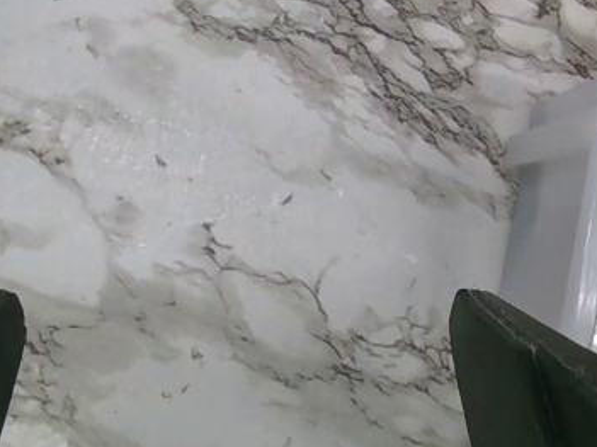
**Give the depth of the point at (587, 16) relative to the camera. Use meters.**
0.341 m

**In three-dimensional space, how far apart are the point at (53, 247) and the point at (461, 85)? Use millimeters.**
189 mm

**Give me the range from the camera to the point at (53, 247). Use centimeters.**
29.7 cm

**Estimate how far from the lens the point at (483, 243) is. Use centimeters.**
32.7 cm

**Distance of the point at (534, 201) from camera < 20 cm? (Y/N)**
N

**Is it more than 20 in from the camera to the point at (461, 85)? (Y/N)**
N

